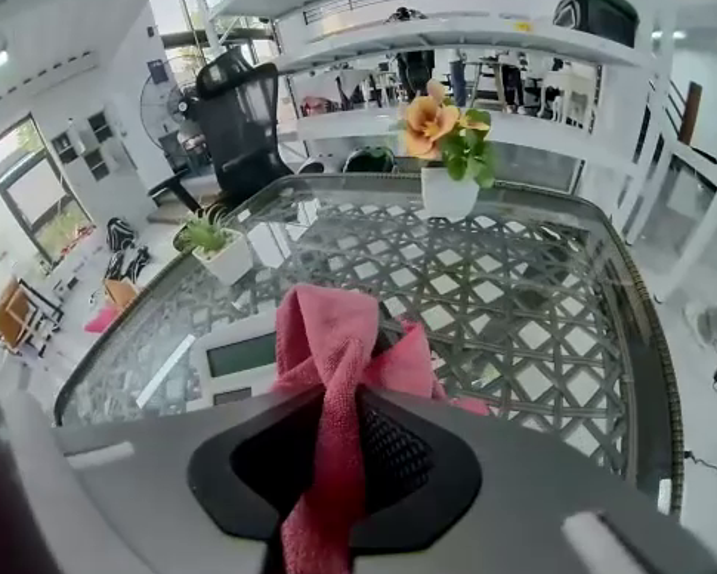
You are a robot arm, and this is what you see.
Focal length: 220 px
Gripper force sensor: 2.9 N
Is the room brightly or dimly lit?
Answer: The room is brightly lit.
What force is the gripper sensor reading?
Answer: The gripper force sensor reads 2.9 N.
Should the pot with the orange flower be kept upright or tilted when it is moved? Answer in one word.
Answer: Upright
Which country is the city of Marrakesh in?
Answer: Marrakesh is in Morocco.
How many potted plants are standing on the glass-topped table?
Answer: There are two potted plants on the table.
How much distance separates the camera from the orange flower pot at 447,151? Roughly is fine. Write numbers in words.
Answer: Seven inches.
